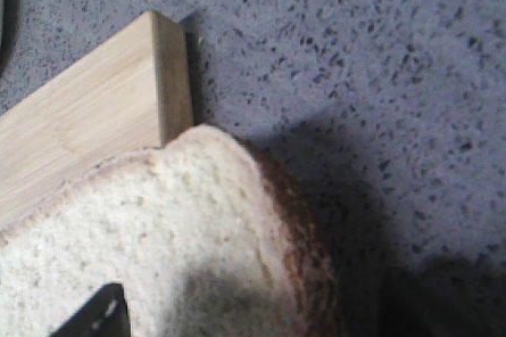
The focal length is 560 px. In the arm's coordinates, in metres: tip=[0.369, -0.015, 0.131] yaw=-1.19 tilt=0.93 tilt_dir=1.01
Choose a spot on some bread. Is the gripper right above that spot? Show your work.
Bread: pixel (207, 247)
Going straight down, the gripper lands at: (263, 318)
Offset right in the image ≈ -0.016 m
Offset up in the image ≈ 0.017 m
Image right, in the arm's axes = (cos(yaw), sin(yaw)) = (cos(-1.19), sin(-1.19)) = (0.372, -0.928)
Image up, in the arm's axes = (-sin(yaw), cos(yaw)) = (0.928, 0.372)
Move = offset right * image right + offset up * image up = -0.016 * (0.372, -0.928) + 0.017 * (0.928, 0.372) = (0.010, 0.021) m
Target = tip + move = (0.369, -0.015) + (0.010, 0.021) = (0.379, 0.006) m
Distance to move = sqrt(0.010^2 + 0.021^2) = 0.023 m
Lined up (within 0.02 m)? 0.023 >= 0.02, so no
